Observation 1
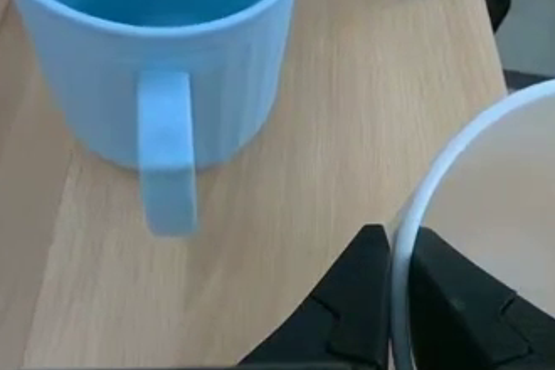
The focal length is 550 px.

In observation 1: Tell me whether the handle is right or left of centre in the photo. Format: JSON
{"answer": "left"}
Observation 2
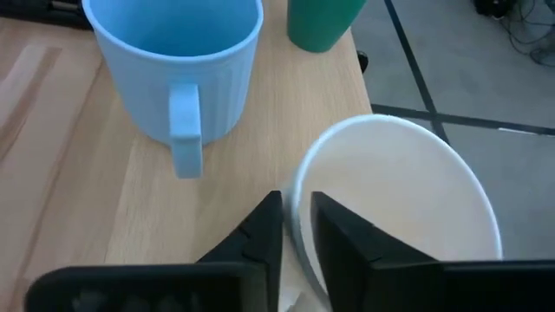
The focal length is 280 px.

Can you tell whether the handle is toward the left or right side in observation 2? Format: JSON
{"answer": "left"}
